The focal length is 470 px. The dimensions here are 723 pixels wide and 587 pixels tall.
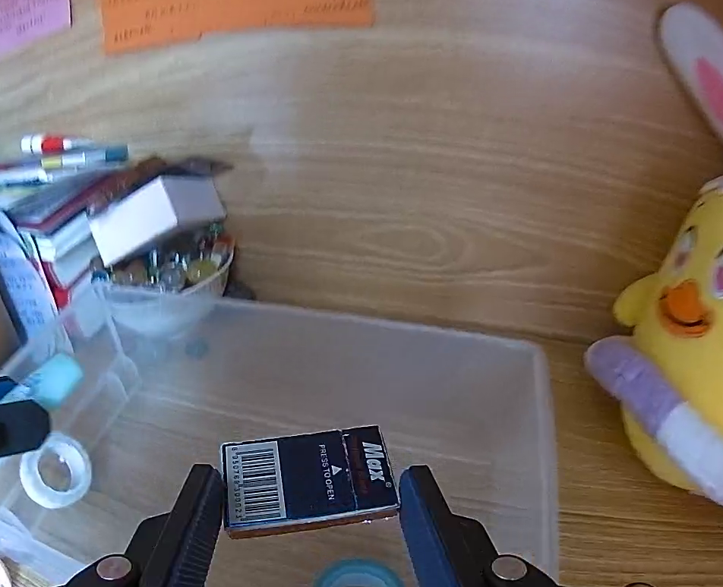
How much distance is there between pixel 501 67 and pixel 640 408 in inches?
8.19

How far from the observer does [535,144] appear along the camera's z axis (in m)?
0.280

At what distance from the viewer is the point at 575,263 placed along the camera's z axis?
31.3 centimetres

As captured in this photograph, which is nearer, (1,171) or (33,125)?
(1,171)

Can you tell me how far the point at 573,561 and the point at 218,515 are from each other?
0.184m

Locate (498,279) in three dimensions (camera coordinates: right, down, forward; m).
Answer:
(0.100, -0.012, 0.334)

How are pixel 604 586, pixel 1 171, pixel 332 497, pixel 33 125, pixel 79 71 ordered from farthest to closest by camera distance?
pixel 33 125 > pixel 79 71 > pixel 1 171 > pixel 604 586 > pixel 332 497

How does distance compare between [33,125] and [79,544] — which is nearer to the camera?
[79,544]

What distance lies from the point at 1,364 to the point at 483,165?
361 mm

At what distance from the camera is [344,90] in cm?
29.1

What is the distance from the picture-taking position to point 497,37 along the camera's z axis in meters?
0.251

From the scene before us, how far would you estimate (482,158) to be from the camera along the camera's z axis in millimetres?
294

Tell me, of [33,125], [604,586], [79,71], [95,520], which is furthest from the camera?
[33,125]

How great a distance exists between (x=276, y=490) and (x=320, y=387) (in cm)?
14.4

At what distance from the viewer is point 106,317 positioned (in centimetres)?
26.6

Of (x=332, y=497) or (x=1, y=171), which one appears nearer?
(x=332, y=497)

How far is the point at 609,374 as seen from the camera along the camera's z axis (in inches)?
8.60

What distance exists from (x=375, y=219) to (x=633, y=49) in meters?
0.218

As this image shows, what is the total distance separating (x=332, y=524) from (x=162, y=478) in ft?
0.530

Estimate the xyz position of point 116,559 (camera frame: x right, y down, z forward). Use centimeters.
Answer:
(-4.4, 4.8, 6.7)

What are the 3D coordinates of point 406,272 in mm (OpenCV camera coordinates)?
(33, -16, 347)

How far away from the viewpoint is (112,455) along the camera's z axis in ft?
0.775

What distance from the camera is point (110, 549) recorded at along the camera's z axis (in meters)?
0.185
